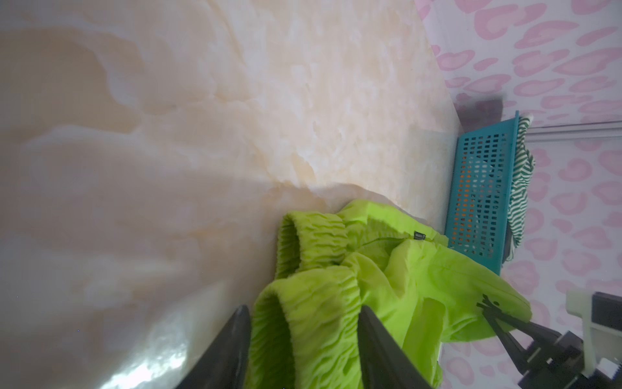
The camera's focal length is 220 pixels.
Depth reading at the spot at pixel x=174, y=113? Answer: 8.8 centimetres
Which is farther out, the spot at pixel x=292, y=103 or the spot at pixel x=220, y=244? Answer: The spot at pixel x=292, y=103
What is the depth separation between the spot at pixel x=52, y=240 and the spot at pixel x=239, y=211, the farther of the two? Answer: 4.7 centimetres
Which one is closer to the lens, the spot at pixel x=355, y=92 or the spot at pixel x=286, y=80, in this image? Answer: The spot at pixel x=286, y=80
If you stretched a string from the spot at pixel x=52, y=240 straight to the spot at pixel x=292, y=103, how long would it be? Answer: 11.8 centimetres
